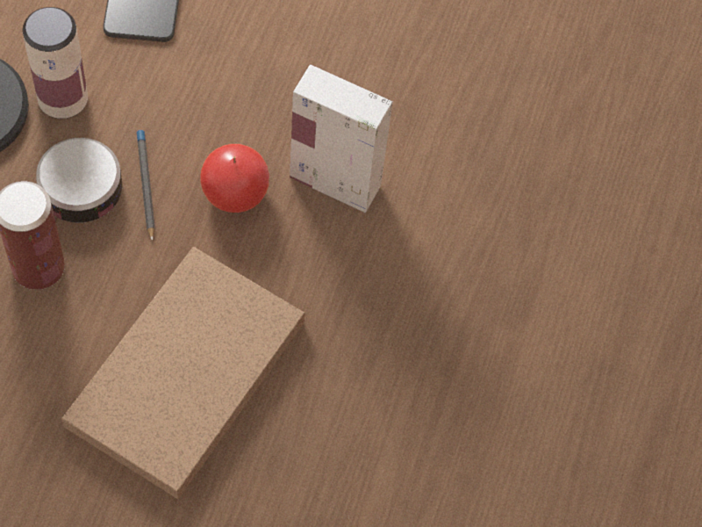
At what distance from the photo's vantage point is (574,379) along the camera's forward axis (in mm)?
1608

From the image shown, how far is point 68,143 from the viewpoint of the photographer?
1657mm

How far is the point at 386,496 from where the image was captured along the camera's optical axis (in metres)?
1.543

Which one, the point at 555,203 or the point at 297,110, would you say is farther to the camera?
the point at 555,203

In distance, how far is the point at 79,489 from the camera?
5.018 feet

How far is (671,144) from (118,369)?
0.637 metres

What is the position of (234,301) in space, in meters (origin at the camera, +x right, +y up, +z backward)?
(-0.115, -0.038, -1.599)

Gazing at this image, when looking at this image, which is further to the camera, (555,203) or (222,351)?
(555,203)

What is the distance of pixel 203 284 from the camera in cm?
160.6

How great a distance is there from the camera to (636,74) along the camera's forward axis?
1.775 meters

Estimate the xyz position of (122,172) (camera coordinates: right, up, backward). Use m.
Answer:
(-0.238, 0.095, -1.685)

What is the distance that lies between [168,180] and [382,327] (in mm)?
275

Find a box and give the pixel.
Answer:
(183, 371)

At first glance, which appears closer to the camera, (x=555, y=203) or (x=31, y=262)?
(x=31, y=262)

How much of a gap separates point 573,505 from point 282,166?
0.463 m

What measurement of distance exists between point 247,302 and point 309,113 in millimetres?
197

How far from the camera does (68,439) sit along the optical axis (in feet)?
5.089

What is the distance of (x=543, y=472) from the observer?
1562 mm
